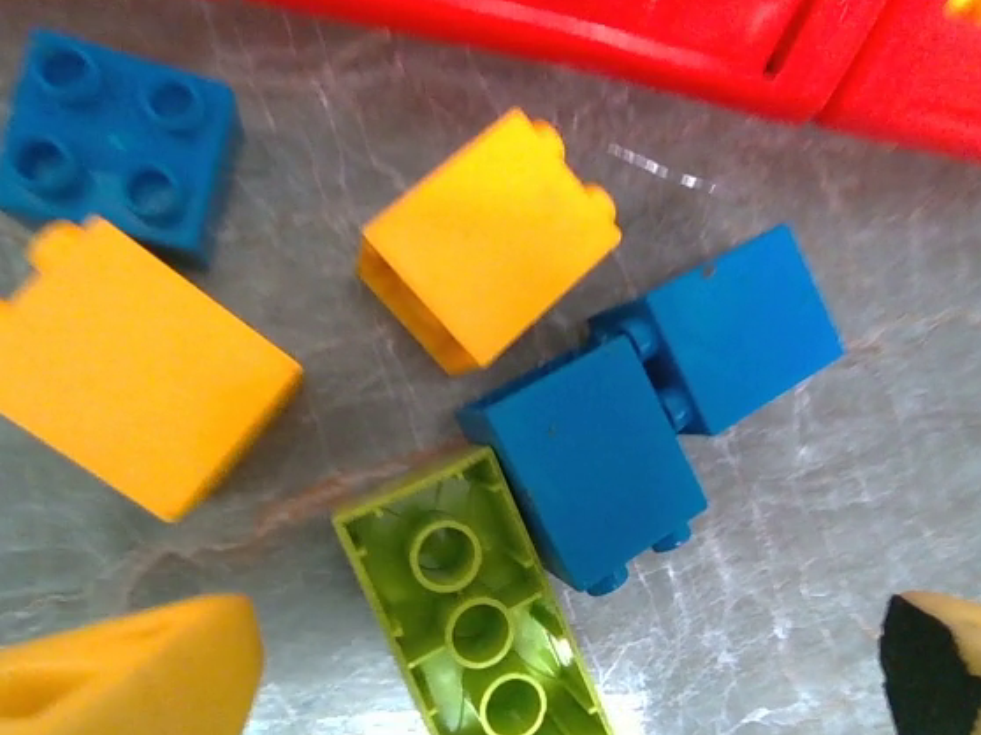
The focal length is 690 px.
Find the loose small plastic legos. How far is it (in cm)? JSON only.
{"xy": [494, 252], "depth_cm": 12.6}
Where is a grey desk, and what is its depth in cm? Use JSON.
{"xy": [844, 482], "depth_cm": 18.6}
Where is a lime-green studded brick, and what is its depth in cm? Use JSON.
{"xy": [477, 628], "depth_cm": 13.8}
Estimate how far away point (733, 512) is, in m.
0.174
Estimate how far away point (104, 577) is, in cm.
13.0
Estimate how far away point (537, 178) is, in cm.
12.9
